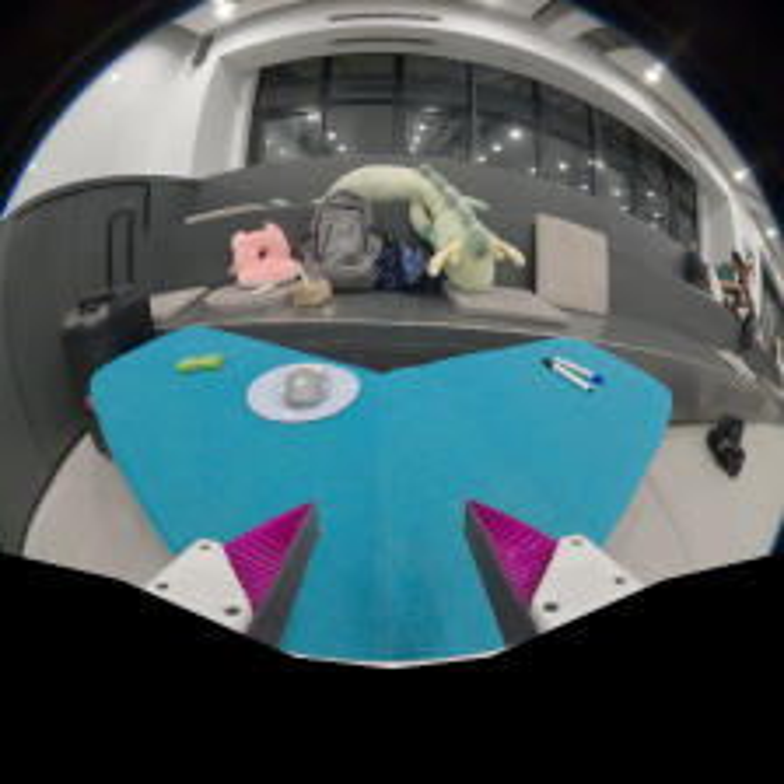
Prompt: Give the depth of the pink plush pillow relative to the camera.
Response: 121.7 cm

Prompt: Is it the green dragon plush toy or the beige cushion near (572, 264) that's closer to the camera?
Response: the green dragon plush toy

